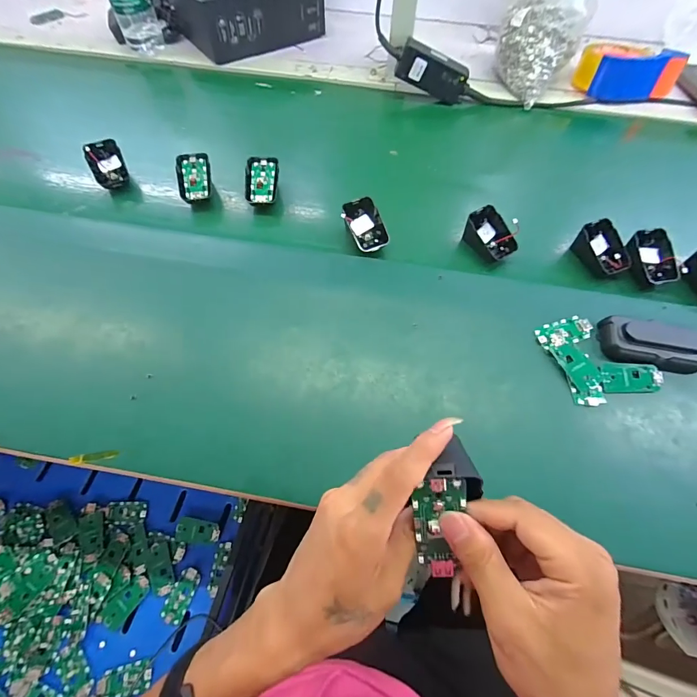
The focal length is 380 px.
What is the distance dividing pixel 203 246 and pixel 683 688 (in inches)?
41.78

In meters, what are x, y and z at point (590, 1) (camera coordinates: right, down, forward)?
(0.346, -0.496, 0.541)

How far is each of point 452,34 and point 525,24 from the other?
9.98 inches

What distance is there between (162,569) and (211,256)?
427 mm

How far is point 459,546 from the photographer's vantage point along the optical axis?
8.48 inches

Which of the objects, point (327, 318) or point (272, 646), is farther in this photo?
point (327, 318)

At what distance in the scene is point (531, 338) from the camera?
43.2 centimetres

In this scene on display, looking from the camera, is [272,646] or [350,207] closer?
[272,646]

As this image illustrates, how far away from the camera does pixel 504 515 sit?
21.3 centimetres

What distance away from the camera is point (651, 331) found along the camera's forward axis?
413 mm

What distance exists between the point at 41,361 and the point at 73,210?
236mm

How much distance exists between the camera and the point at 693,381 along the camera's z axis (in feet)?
1.361

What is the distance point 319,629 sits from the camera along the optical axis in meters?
0.214

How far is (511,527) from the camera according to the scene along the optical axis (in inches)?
8.23

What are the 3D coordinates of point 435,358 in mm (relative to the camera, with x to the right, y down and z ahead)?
(96, 11, 416)

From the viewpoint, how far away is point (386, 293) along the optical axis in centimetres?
44.8

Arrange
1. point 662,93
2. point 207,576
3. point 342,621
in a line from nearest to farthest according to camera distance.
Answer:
point 342,621 → point 207,576 → point 662,93

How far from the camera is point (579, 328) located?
1.420ft

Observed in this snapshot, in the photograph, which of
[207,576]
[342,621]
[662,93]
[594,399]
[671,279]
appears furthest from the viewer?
[662,93]

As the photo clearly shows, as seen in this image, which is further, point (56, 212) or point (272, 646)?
point (56, 212)

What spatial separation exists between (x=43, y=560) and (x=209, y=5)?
884 millimetres

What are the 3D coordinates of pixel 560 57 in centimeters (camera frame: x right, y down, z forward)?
(35.6, -48.7, 63.3)

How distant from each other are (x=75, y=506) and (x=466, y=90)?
90.1 centimetres
